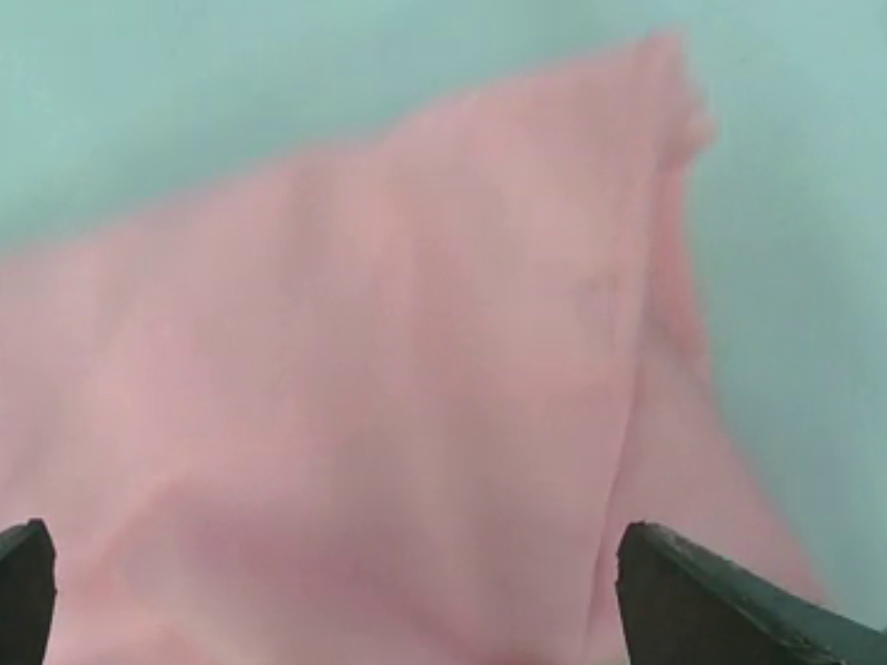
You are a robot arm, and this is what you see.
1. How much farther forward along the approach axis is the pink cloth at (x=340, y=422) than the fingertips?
Approximately 11.8cm
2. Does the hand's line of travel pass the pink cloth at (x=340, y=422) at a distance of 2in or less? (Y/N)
N
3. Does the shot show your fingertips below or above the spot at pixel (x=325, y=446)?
Below
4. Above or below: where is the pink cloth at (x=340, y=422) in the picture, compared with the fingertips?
Above
